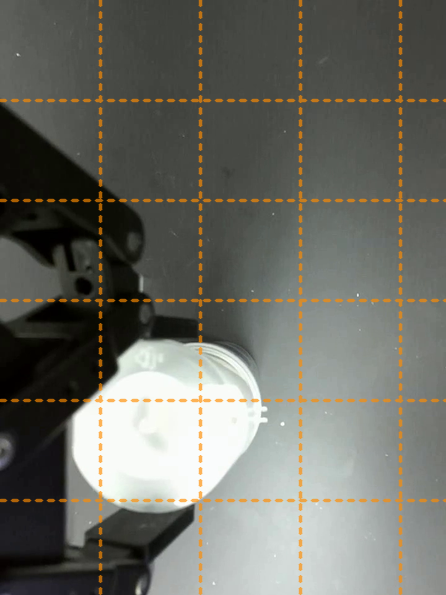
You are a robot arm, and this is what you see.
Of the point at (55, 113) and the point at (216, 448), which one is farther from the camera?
The point at (55, 113).
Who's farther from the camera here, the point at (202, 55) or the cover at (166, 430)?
The point at (202, 55).
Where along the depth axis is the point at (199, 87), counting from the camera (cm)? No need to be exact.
Roughly 40 centimetres.
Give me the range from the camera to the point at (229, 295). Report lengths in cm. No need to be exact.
Roughly 38 centimetres.
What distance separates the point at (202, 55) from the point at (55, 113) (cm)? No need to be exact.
Roughly 13 centimetres.
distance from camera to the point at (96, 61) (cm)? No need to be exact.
Roughly 41 centimetres.
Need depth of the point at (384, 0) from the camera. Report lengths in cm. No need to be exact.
Roughly 39 centimetres.
